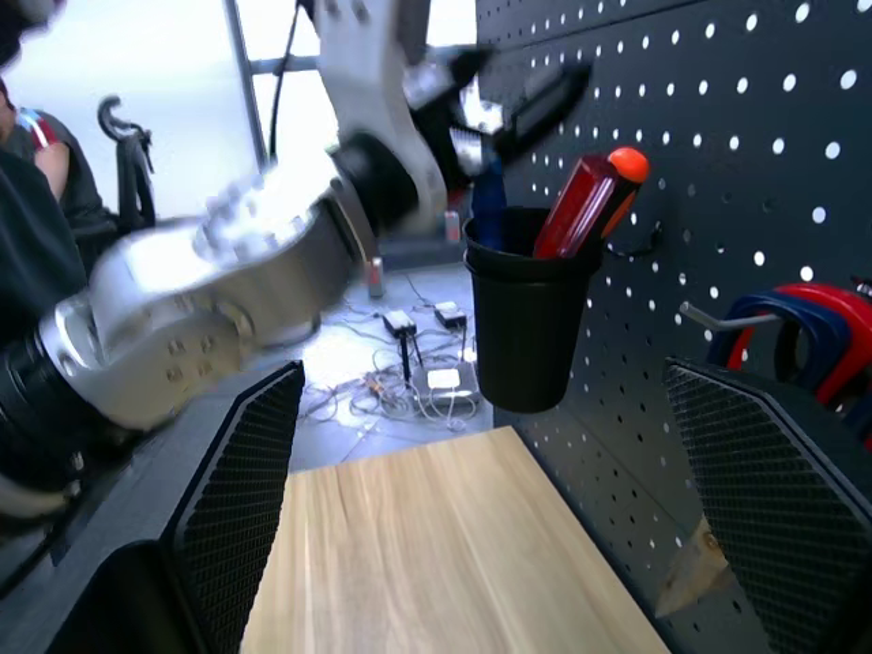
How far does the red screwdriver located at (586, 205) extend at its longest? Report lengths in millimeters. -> 61mm
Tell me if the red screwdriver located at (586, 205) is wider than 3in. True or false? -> False
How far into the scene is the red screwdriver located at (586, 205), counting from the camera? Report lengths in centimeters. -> 26.1cm
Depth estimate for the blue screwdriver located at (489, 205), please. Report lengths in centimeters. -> 28.8cm
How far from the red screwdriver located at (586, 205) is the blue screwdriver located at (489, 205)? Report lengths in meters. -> 0.052m
